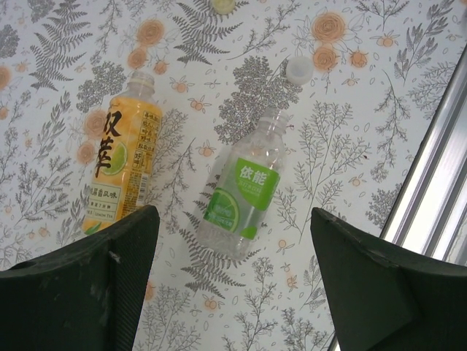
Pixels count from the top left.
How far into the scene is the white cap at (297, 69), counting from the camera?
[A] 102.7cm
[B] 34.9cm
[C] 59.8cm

B

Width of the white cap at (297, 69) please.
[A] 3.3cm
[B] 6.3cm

A

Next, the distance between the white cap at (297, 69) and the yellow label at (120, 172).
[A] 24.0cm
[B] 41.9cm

A

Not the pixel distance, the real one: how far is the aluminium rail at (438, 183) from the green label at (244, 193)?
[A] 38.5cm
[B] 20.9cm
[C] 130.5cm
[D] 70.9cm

B

